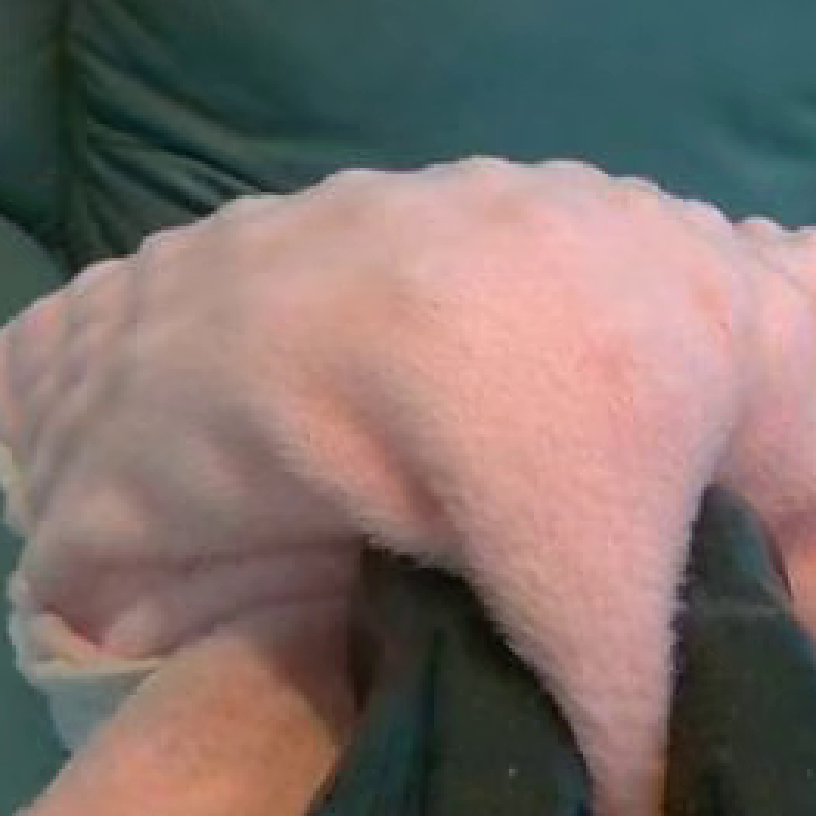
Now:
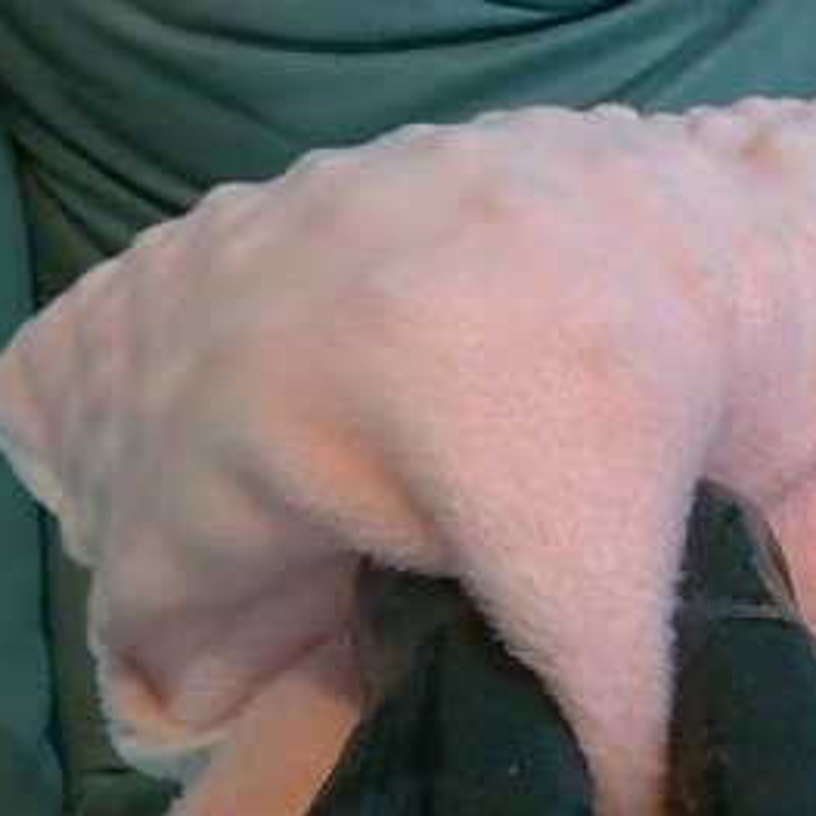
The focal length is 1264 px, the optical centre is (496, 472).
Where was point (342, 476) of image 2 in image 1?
moved
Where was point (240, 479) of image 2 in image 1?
moved
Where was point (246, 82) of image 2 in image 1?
hidden
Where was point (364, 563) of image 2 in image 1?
on the gripper
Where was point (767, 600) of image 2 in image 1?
on the gripper
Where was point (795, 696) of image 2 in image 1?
on the gripper
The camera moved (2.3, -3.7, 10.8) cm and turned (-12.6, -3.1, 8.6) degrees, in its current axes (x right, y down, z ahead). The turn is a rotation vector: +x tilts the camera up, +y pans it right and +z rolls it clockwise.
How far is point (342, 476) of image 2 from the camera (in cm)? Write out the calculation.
Match in image 1: it moved, so can't triangulate
Depth by eye ≈ 8.6 cm
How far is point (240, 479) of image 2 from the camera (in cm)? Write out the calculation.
Match in image 1: it moved, so can't triangulate
Depth by eye ≈ 9.7 cm
